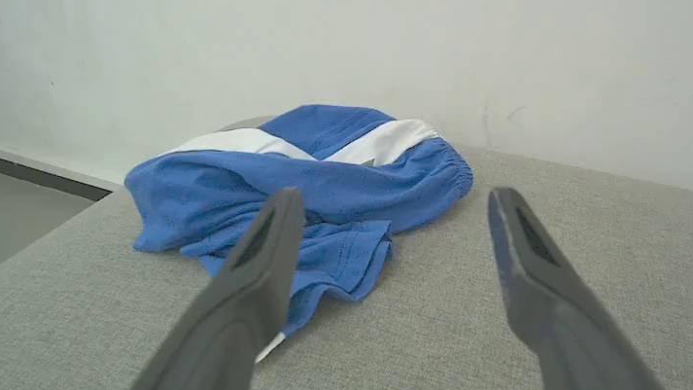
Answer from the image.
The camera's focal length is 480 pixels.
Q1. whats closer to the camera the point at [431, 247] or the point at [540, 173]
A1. the point at [431, 247]

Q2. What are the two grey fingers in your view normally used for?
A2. They are normally used for gripping and picking up objects.

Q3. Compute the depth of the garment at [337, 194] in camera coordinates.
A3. 0.329 meters

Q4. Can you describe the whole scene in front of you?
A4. A crumpled blue piece of clothing with white stripes lies on a grey, fabric-like surface. Behind it is a plain pale wall with a few faint marks. Two grey gripper fingers reach in from the bottom of the view.

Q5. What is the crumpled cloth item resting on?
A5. It is resting on a grey, fabric-like surface.

